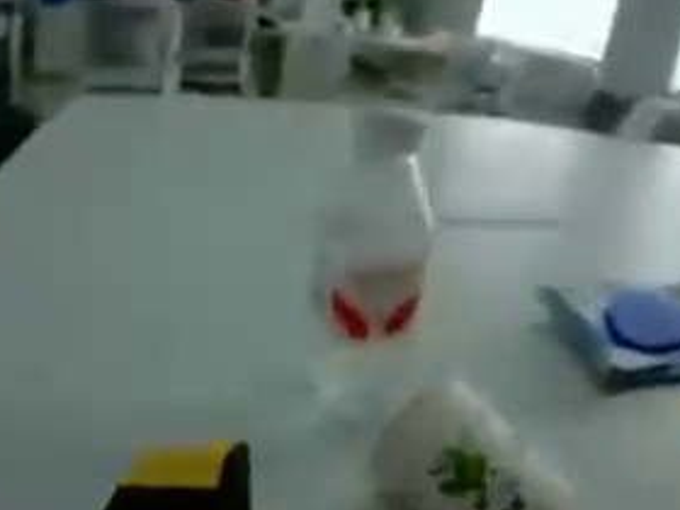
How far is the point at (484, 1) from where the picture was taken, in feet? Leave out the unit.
13.7
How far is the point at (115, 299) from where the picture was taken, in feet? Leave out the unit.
1.2
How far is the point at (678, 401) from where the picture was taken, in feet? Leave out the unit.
1.0
